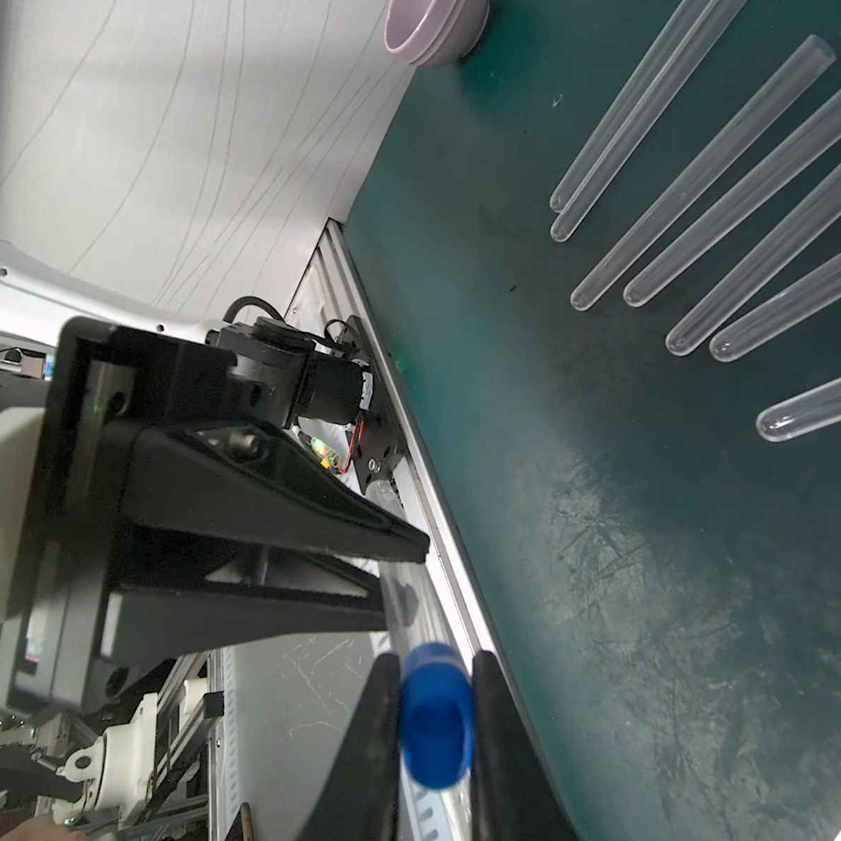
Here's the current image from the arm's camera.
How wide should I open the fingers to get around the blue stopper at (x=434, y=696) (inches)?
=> About 0.5 in.
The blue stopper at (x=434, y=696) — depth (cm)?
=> About 7.9 cm.
